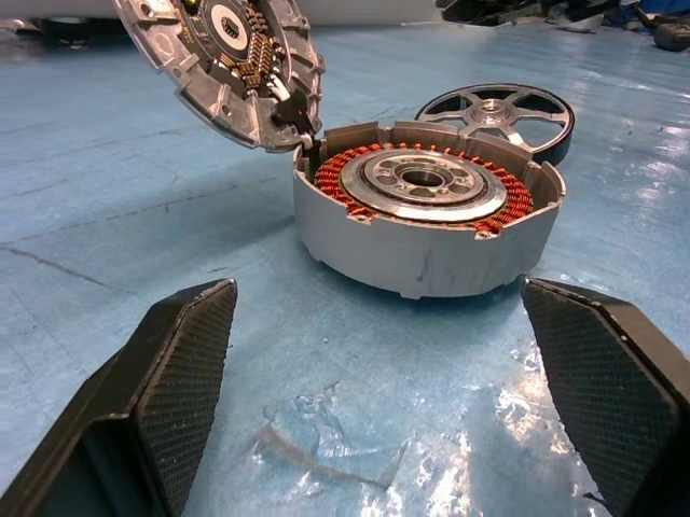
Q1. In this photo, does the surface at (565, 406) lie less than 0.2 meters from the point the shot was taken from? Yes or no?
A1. yes

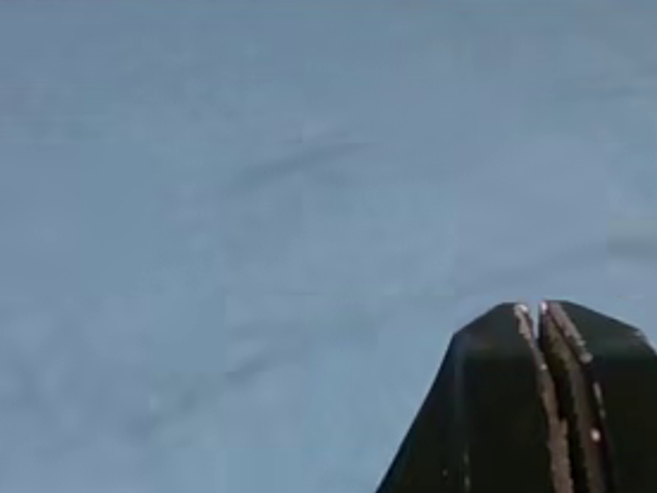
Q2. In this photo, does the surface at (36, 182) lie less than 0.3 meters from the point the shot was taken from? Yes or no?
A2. yes

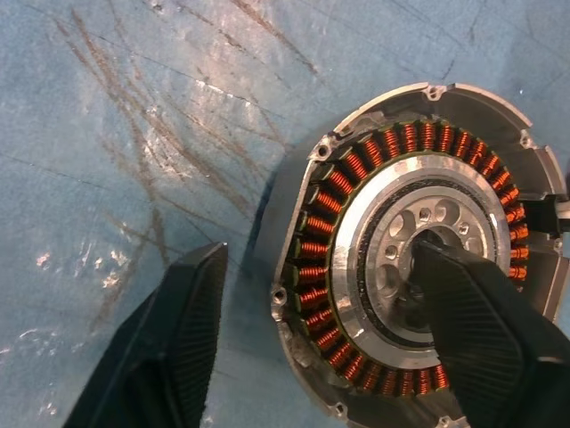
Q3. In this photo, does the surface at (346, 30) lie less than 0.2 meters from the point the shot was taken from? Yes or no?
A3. yes

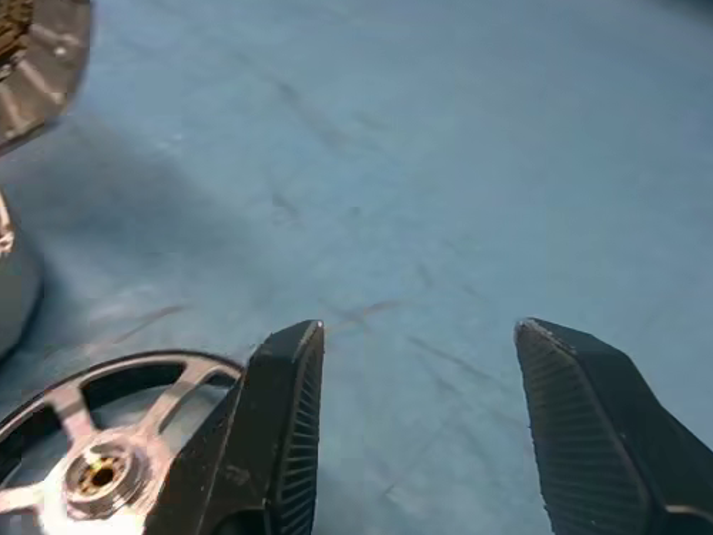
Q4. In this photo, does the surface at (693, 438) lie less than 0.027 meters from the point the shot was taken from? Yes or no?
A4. no

